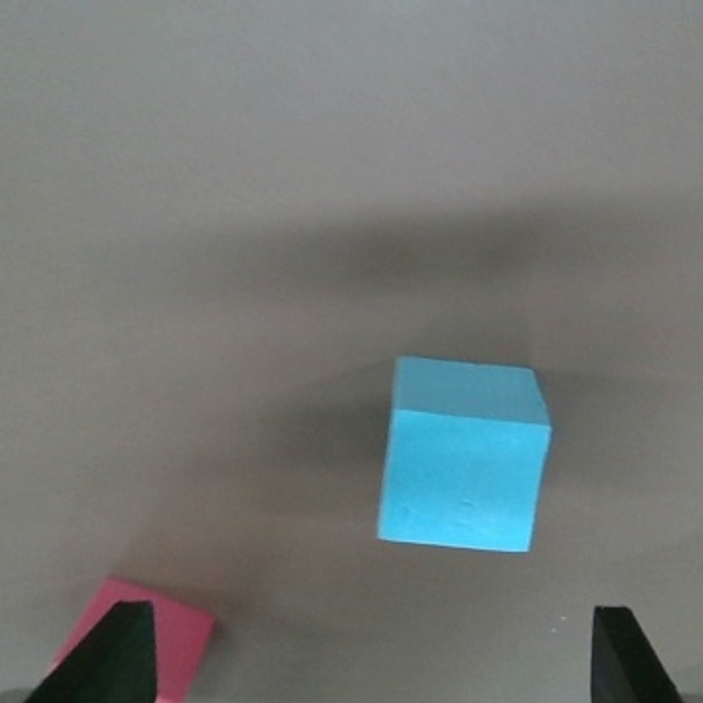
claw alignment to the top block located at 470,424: right: 2.8 cm and up: 2.1 cm
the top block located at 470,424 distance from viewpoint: 28.1 cm
